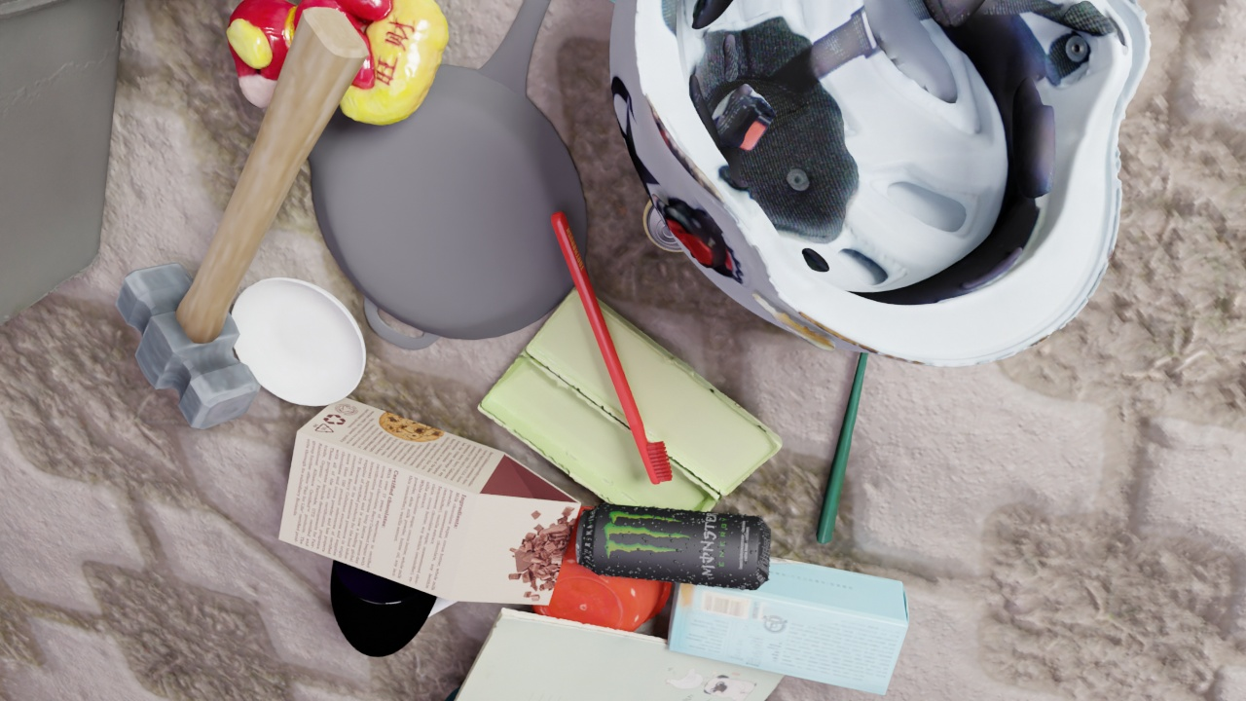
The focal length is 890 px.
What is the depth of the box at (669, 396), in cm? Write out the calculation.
Endpoints: (526, 346), (727, 495)
Physical span ≈ 18.2 cm
Span in pixels = sqrt((727 - 526)^2 + (495 - 346)^2) = 250 px
Depth = focal length * physical span / span in pixels = 890 * 18.2 / 250 = 64.8 cm
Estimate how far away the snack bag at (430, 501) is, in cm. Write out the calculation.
Endpoints: (291, 461), (563, 557)
Physical span ≈ 21.9 cm
Span in pixels = sqrt((563 - 291)^2 + (557 - 461)^2) = 288 px
Depth = focal length * physical span / span in pixels = 890 * 21.9 / 288 = 67.7 cm
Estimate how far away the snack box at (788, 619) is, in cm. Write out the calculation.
Endpoints: (674, 593), (903, 640)
Physical span ≈ 18.0 cm
Span in pixels = sqrt((903 - 674)^2 + (640 - 593)^2) = 234 px
Depth = focal length * physical span / span in pixels = 890 * 18.0 / 234 = 68.5 cm
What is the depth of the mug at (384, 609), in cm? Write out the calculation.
Endpoints: (333, 562), (452, 604)
Physical span ≈ 10.4 cm
Span in pixels = sqrt((452 - 333)^2 + (604 - 562)^2) = 126 px
Depth = focal length * physical span / span in pixels = 890 * 10.4 / 126 = 73.5 cm
